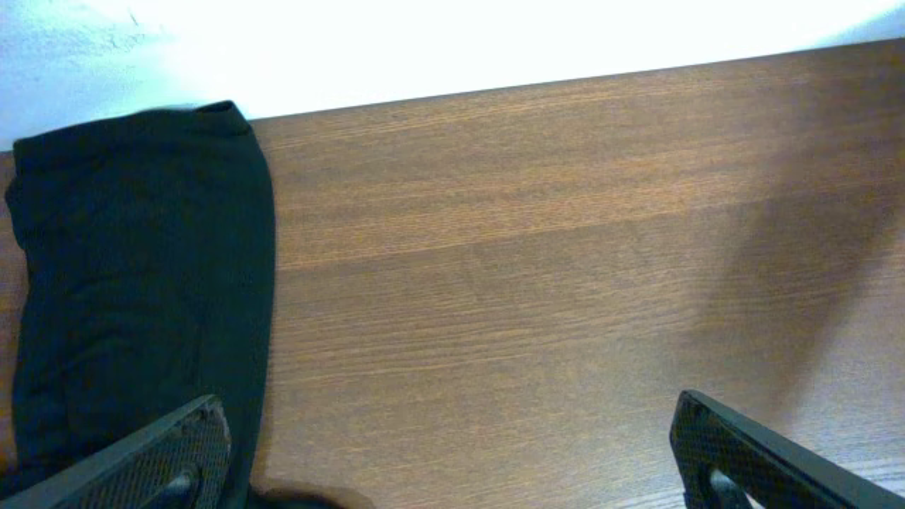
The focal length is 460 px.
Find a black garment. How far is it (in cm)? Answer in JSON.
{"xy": [139, 192], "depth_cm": 40.6}
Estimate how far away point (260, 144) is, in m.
0.435
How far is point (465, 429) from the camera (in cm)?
38.7
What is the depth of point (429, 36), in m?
0.361
